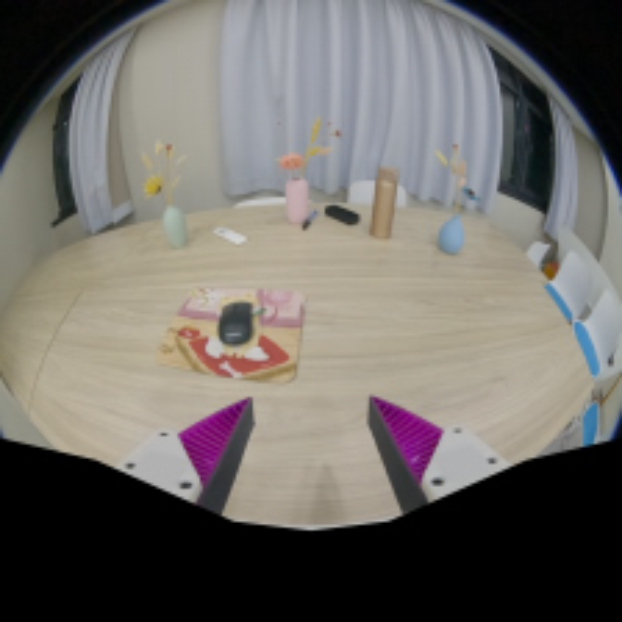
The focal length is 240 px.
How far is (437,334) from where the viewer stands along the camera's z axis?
419 mm

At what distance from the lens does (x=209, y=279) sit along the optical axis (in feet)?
1.74

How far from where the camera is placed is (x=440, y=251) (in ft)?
2.15

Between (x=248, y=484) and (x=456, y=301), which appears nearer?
(x=248, y=484)

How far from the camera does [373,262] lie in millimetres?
588

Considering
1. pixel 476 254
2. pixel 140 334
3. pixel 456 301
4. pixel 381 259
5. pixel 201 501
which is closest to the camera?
pixel 201 501

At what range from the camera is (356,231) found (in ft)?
2.33

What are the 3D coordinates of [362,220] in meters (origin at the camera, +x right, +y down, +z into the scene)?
(0.174, -0.303, 0.778)

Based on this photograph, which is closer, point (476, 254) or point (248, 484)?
point (248, 484)

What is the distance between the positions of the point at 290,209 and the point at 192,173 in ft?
2.75

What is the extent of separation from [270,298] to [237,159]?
3.156 ft

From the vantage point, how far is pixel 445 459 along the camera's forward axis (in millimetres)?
73

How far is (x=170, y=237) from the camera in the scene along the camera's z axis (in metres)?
0.60

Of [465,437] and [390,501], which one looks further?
[390,501]

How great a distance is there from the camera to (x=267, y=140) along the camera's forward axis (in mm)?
989

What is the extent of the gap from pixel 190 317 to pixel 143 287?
0.22 meters

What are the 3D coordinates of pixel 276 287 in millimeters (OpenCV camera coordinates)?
(-74, -47, 508)

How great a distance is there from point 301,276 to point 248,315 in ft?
0.57

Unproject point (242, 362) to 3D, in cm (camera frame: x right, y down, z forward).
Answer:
(-10.8, 8.3, 36.8)

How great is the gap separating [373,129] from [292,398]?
1299 mm

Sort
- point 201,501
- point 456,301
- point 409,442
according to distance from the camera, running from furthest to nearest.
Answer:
point 456,301, point 409,442, point 201,501

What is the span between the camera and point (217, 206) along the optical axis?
4.108 feet

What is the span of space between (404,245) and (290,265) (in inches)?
13.54
